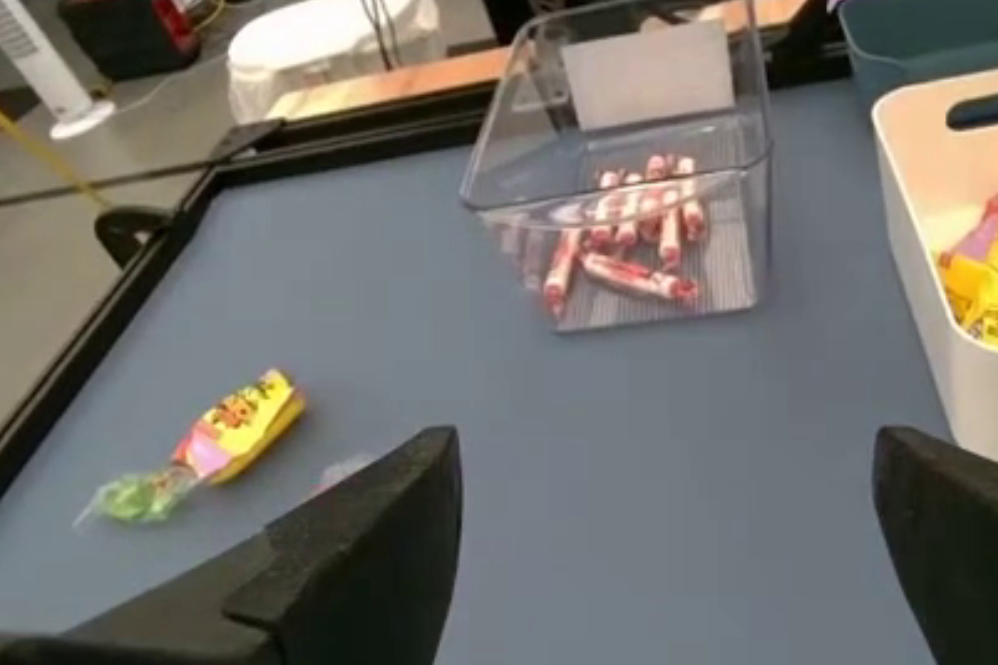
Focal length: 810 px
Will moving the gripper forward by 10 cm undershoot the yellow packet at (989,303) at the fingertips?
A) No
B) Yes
B
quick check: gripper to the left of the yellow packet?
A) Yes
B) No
A
